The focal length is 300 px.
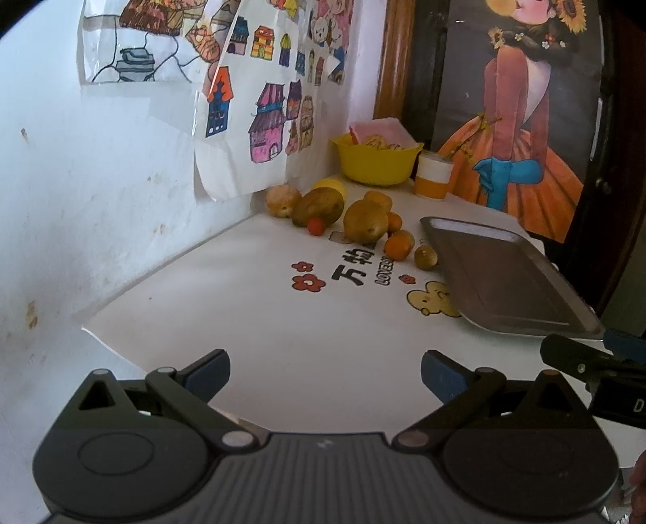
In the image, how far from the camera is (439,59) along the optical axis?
72.6 centimetres

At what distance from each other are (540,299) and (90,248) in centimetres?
46.4

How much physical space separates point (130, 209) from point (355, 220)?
243 millimetres

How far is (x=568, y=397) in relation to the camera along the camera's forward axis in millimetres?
62

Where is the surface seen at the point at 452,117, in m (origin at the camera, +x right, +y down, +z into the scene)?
(0.416, -0.530, 0.811)

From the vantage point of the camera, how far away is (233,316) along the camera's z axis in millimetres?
220

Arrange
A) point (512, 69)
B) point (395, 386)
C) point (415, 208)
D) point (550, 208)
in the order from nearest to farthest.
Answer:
point (395, 386) → point (415, 208) → point (512, 69) → point (550, 208)

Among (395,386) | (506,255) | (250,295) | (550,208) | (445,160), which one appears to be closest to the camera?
(395,386)

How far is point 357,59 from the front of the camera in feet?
2.106

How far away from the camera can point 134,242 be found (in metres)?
0.223

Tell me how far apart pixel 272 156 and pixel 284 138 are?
0.039 m

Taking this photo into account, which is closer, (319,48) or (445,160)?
(319,48)

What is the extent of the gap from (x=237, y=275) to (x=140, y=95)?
7.34 inches

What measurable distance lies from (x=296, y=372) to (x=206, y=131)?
0.825ft

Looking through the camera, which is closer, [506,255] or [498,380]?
[498,380]

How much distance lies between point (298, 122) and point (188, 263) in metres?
0.305

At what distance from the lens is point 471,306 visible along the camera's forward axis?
26.9 cm

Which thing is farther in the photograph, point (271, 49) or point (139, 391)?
point (271, 49)

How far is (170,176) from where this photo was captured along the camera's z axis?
244mm

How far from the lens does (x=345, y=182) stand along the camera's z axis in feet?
2.141

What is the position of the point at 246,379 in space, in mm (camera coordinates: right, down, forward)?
(-48, 62, 173)

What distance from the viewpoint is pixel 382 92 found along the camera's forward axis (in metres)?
0.666

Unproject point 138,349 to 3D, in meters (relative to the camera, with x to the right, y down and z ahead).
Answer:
(-0.125, 0.047, 0.169)
